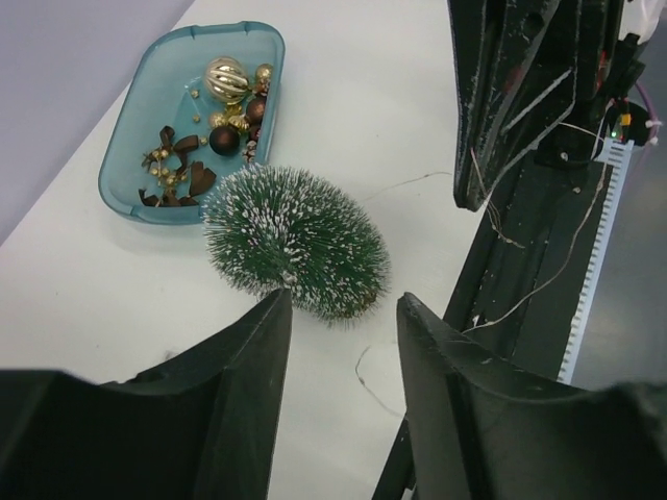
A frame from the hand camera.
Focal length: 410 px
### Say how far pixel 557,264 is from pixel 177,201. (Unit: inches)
~21.3 in.

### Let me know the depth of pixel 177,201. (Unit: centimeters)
~61.8 cm.

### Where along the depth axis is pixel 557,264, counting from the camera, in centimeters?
~51.6 cm.

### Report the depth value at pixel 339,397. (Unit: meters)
~0.499 m.

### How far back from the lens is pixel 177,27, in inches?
~32.7 in.

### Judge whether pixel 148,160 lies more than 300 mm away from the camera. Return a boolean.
True

